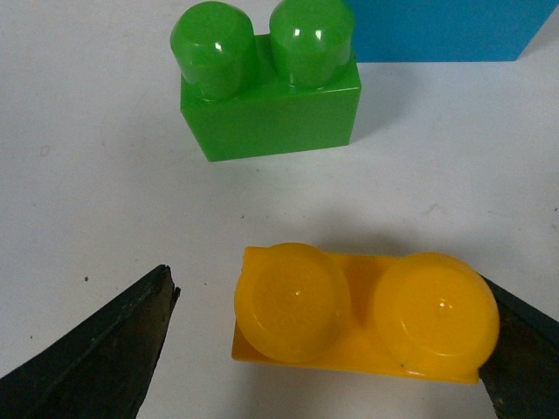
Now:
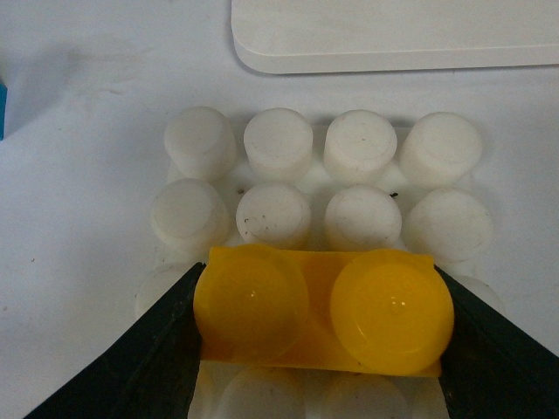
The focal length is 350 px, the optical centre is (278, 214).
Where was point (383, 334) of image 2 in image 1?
moved
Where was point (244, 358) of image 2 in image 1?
moved
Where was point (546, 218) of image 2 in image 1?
out of view
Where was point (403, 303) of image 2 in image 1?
moved
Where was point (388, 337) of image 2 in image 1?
moved
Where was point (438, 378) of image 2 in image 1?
on the gripper
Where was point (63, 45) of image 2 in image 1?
out of view
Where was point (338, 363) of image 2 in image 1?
moved
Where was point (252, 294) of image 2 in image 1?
moved
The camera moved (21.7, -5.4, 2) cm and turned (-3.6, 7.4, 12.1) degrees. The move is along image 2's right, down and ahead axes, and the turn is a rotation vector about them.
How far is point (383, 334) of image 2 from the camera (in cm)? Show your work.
In image 1: it moved, so can't triangulate
Depth by eye ≈ 7.1 cm
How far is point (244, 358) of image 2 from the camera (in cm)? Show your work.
In image 1: it moved, so can't triangulate
Depth by eye ≈ 7.4 cm
